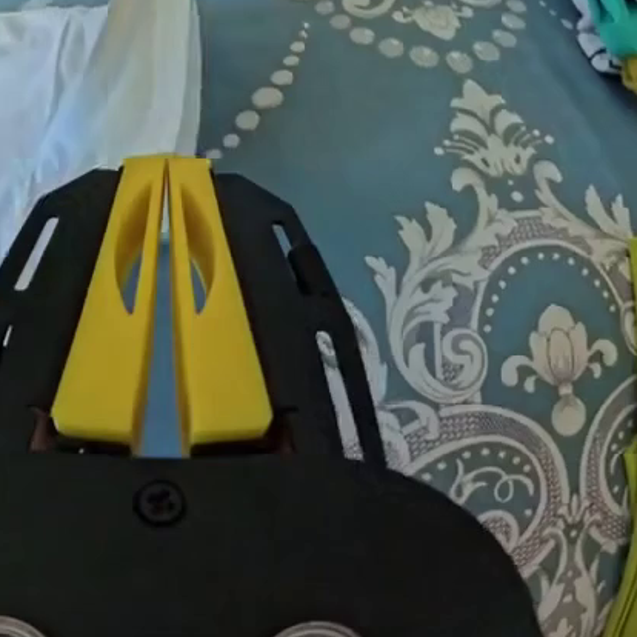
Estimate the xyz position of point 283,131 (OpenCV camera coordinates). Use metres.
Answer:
(-0.018, -0.116, 0.260)

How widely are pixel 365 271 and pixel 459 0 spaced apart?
9.33 inches

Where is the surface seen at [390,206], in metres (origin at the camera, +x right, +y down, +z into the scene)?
(0.042, -0.059, 0.244)

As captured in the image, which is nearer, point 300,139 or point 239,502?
point 239,502

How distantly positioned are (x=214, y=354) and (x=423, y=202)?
0.652 ft

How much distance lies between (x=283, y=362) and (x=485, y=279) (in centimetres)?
18.4

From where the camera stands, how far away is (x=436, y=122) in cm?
25.7

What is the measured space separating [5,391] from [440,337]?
0.202m

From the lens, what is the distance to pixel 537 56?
27.0 cm

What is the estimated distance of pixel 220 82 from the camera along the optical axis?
0.272m

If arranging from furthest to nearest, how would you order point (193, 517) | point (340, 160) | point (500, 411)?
point (340, 160) → point (500, 411) → point (193, 517)

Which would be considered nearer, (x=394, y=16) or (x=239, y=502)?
(x=239, y=502)

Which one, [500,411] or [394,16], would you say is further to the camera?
[394,16]

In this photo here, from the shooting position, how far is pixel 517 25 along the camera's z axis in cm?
27.7

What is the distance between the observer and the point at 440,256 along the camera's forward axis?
236 millimetres

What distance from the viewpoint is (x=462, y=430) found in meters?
0.218

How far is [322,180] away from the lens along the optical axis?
25.0 cm

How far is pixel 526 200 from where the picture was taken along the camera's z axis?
9.55 inches

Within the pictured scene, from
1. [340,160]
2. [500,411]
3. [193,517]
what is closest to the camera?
[193,517]

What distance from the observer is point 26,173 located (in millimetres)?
254

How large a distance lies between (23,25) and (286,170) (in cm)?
33.5

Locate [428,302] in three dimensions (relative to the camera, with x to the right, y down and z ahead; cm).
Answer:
(5.7, -0.6, 23.2)
